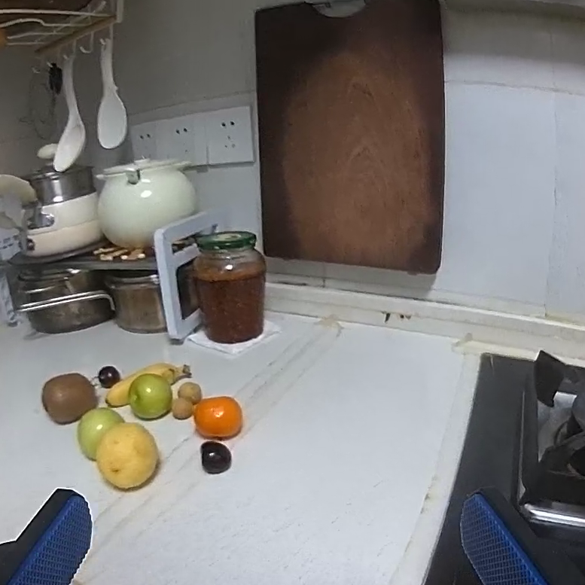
- longest extent of the jar at column 228, row 269: 15cm
- more remote of the brown kiwi at column 69, row 395 and the jar at column 228, row 269: the jar
- the wooden cutting board depth (from camera): 54cm
- grip width for the jar at column 228, row 269: 9cm
